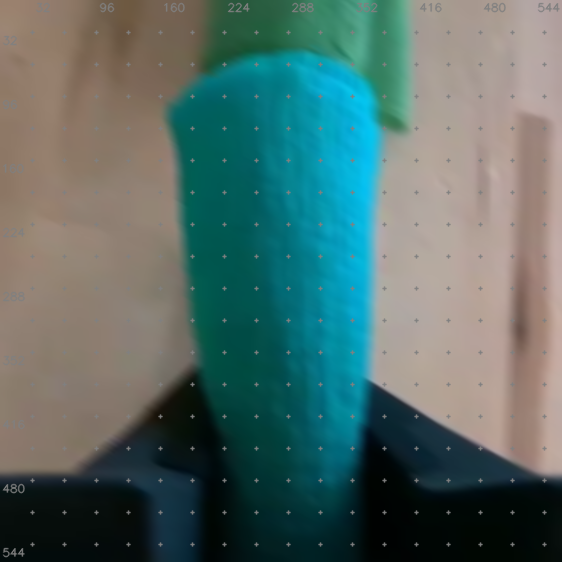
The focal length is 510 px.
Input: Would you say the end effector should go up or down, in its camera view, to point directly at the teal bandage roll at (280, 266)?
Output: up
